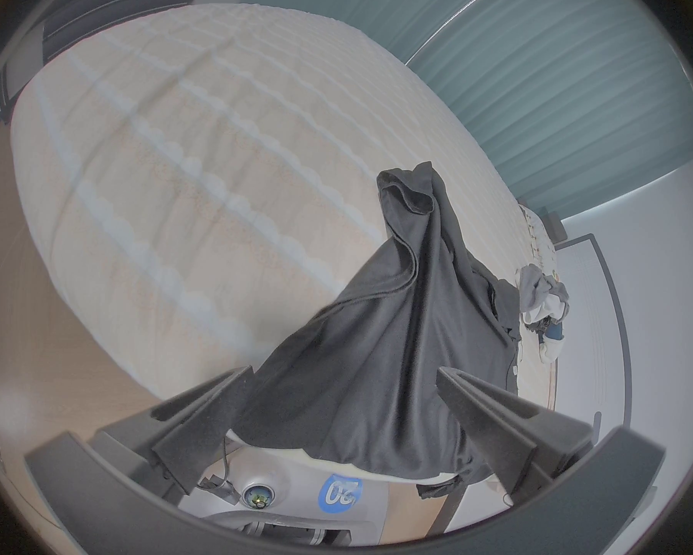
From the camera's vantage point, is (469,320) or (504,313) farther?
(504,313)

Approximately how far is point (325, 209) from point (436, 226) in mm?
152

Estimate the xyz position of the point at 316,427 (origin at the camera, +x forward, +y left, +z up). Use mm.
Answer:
(125, 22, -110)

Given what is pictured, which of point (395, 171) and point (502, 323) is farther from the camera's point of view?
point (502, 323)

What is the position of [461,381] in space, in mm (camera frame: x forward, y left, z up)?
(70, -48, -43)

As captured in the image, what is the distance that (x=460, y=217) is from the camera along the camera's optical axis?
34.4 centimetres

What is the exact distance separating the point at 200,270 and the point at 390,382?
0.586 ft

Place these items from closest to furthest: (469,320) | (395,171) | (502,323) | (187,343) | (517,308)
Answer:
1. (187,343)
2. (395,171)
3. (469,320)
4. (502,323)
5. (517,308)

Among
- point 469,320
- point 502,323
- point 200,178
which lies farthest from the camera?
point 502,323

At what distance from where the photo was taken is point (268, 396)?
0.376 feet

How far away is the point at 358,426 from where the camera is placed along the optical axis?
14.1 centimetres

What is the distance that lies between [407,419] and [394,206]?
22.8cm

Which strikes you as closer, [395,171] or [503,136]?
[395,171]

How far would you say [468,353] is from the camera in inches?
9.78

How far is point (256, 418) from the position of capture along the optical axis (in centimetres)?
10.8

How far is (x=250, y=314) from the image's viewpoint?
12.7 centimetres

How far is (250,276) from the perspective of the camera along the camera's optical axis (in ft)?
0.44

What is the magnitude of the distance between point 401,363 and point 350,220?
148 millimetres

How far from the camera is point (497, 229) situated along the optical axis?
493 mm

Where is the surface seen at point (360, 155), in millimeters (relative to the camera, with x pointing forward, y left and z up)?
(232, -19, 157)

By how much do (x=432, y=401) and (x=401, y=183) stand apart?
260mm

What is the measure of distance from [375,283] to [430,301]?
7.3cm

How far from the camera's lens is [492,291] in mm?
327
